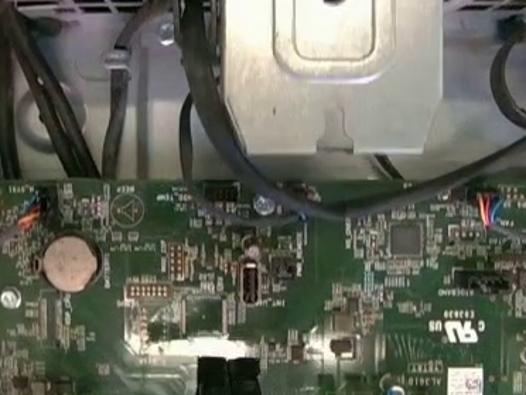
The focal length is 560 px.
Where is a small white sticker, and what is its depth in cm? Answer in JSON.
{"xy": [464, 380], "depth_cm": 20.5}
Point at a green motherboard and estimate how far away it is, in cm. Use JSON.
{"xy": [412, 309], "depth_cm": 20.5}
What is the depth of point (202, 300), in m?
0.21
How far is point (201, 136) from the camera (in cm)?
22.0
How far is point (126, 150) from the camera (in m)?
0.22
